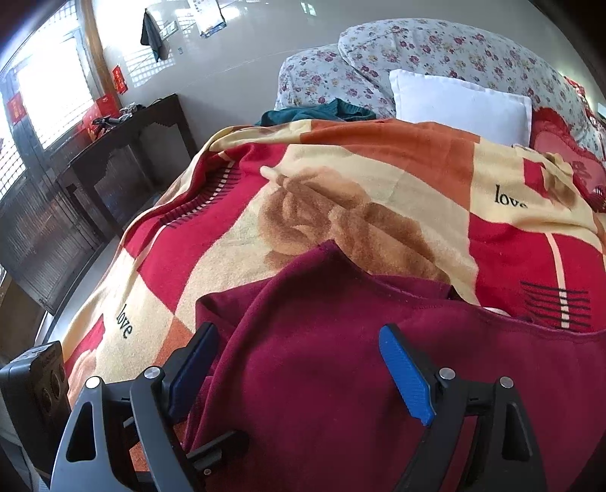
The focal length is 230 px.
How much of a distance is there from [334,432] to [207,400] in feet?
0.262

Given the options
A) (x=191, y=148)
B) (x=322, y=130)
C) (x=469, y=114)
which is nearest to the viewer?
(x=322, y=130)

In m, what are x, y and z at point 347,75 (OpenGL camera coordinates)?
(0.145, 0.547, -0.513)

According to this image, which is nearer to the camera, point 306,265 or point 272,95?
point 306,265

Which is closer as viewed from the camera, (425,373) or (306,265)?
(425,373)

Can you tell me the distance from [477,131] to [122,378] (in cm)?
74.0

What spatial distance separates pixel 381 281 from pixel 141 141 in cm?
228.0

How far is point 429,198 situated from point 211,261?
0.779ft

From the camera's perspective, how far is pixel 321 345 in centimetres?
13.3

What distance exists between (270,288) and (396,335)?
3.06 inches

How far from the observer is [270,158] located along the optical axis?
298 millimetres

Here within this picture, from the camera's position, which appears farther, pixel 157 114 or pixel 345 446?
pixel 157 114

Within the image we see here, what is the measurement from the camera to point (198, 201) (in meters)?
0.337

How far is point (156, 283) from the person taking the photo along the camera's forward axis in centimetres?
22.9

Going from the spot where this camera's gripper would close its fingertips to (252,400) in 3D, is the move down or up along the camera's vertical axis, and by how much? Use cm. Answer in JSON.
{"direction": "down", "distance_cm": 4.8}

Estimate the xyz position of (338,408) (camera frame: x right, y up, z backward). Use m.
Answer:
(0.022, -0.081, -0.110)

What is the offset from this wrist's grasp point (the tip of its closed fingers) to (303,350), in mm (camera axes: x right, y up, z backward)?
(2, -17, -4)

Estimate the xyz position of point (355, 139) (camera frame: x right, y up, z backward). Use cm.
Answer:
(7.9, 16.9, -28.4)

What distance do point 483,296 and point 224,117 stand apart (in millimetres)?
1482

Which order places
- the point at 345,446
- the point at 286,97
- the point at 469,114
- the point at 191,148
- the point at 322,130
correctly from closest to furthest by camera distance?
the point at 345,446 → the point at 322,130 → the point at 469,114 → the point at 286,97 → the point at 191,148

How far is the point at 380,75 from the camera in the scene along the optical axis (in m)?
0.476

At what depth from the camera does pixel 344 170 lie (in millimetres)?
243

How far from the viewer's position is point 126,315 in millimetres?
224

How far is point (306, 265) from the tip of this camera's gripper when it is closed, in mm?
36

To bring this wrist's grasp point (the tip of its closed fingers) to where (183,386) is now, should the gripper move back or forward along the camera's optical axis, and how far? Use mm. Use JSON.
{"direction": "back", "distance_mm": 62}

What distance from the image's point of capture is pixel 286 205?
23.3 centimetres

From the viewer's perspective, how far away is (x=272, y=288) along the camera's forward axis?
0.140m
